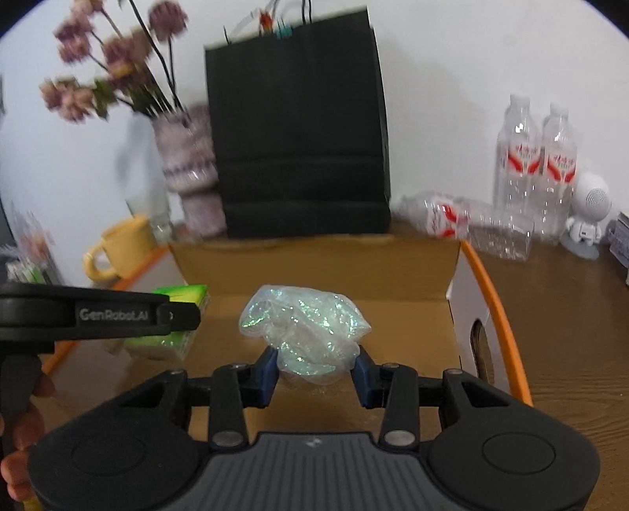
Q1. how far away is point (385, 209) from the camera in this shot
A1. The distance from the camera to point (385, 209) is 37.2 cm.

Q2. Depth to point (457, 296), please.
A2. Measured from the camera, point (457, 296) is 25.1 cm away.

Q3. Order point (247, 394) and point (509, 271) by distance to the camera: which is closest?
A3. Of the two, point (247, 394) and point (509, 271), the one nearest the camera is point (247, 394).

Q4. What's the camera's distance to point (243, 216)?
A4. Along the camera's viewing axis, point (243, 216) is 43.9 cm out.

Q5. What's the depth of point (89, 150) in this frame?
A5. The range from the camera to point (89, 150) is 63.5 cm.

